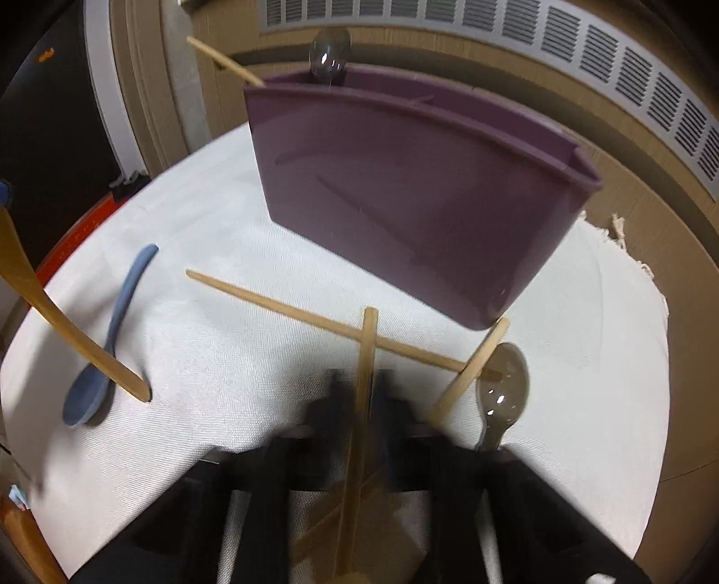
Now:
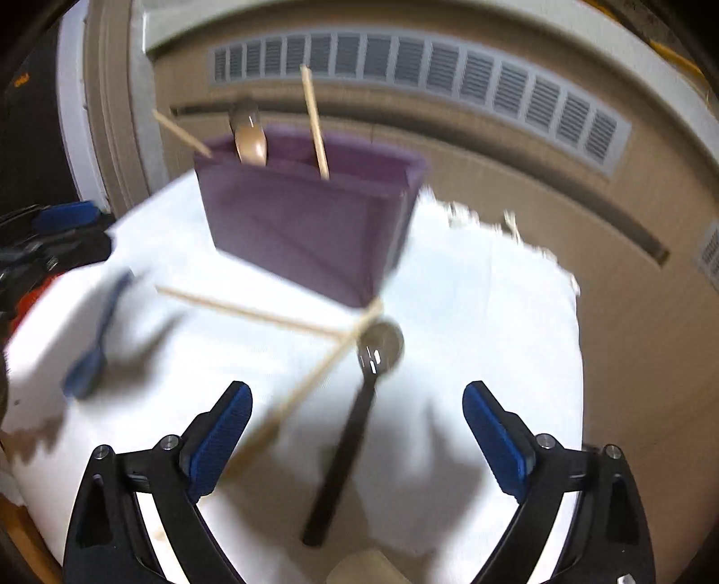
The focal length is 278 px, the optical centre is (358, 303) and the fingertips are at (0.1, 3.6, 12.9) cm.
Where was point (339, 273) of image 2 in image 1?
[454, 278]
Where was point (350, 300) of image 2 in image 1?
[466, 317]
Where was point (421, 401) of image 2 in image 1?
[542, 460]
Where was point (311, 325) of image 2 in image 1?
[410, 346]
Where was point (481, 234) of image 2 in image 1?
[589, 236]
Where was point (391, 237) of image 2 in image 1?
[553, 238]
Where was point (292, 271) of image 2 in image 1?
[382, 265]
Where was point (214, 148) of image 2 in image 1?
[273, 81]
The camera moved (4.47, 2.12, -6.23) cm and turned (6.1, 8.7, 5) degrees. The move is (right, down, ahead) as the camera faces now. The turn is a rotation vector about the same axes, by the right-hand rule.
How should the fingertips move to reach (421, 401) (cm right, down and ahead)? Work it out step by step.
Match in image 1: (542, 460)
Lens distortion: too large to triangulate
Depth by eye ≈ 17.4 cm
Right of the camera ≈ 4.2 cm
Down from the camera ≈ 6.5 cm
Offset = (right, down, depth) - fingertips = (4.2, 6.5, 17.4) - (0.1, 3.6, 12.9) = (4.1, 2.9, 4.5) cm
If I closed now, would that point be between the fingertips? no
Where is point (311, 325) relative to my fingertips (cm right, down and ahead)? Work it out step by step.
Match in image 1: (410, 346)
Lens distortion: small
Corrected for the turn = (410, 346) rotated by (-6.1, -8.7, -5) degrees = (373, 373)
Disparity in x = 373 - 311 = 62 px
Pixels from centre = 373 - 358 = 15 px
Depth = (focal length * move right - pixels from centre * move ahead) / disparity = (278 * 4.47 - 15 * (-6.23)) / 62 = (1242.66 - (-93.45)) / 62 = 1336.11 / 62 = 21.6 cm
Right of the camera = (x - centre x) * depth / focal length = (311 - 358) * 21.6 / 278 = -3.7 cm
Down from the camera = (y - centre y) * depth / focal length = (325 - 303) * 21.6 / 278 = 1.7 cm
Offset = (right, down, depth) - fingertips = (-3.7, 1.7, 21.6) - (0.1, 3.6, 12.9) = (-3.8, -1.9, 8.7) cm
If I closed now, would that point be between the fingertips? no
